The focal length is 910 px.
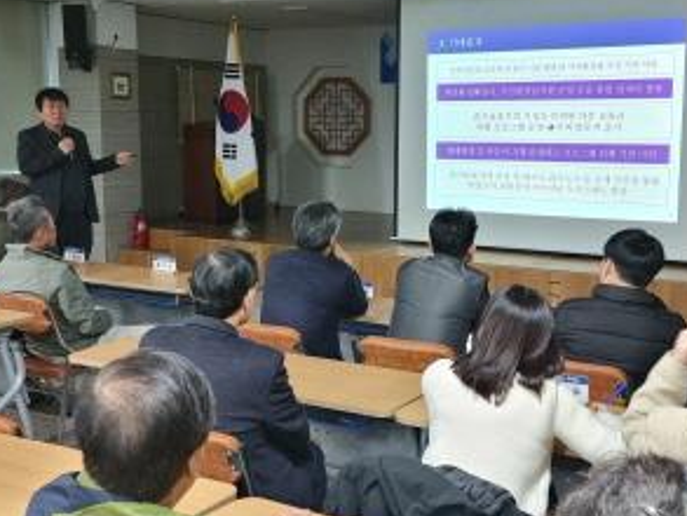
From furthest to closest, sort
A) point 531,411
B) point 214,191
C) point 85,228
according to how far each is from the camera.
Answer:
point 214,191, point 85,228, point 531,411

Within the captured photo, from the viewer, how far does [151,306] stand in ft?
16.7

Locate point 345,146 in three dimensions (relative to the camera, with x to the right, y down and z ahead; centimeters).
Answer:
(3, -129, 1056)

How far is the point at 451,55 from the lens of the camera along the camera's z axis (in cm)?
743

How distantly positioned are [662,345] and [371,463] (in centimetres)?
141

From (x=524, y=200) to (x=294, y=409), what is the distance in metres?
5.22

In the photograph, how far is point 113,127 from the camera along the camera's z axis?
8.42 m

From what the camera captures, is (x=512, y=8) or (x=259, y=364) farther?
(x=512, y=8)

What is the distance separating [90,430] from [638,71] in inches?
240

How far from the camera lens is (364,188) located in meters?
10.5

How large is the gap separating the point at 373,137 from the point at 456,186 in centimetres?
292

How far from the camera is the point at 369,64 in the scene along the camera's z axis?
10.2 meters

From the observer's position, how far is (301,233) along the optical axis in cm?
368

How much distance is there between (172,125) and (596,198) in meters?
4.66

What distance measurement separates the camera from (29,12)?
26.6 ft

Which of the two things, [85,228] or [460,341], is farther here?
[85,228]

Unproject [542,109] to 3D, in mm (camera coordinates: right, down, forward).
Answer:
(1553, -1159, 7039)

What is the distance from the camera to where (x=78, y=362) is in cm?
308

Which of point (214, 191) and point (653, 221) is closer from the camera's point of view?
point (653, 221)

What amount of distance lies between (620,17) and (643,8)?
0.19 meters

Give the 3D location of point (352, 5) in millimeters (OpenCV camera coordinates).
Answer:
(91, -2360, 8508)

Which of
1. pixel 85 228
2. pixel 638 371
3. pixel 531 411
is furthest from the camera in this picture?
pixel 85 228

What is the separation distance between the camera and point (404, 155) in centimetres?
785
